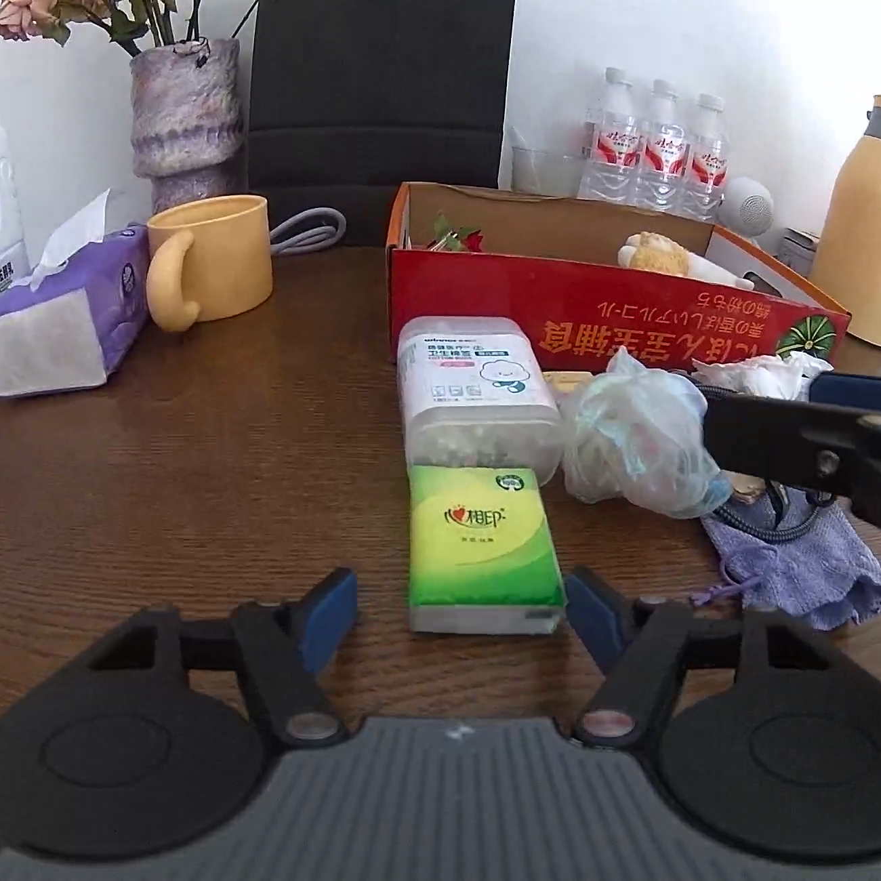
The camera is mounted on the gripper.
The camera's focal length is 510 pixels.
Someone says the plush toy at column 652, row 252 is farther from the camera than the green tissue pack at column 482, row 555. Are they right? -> yes
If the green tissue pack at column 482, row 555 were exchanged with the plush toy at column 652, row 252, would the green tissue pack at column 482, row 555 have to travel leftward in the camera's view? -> no
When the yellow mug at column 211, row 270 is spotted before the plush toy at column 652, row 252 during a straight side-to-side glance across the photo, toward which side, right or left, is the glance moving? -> right
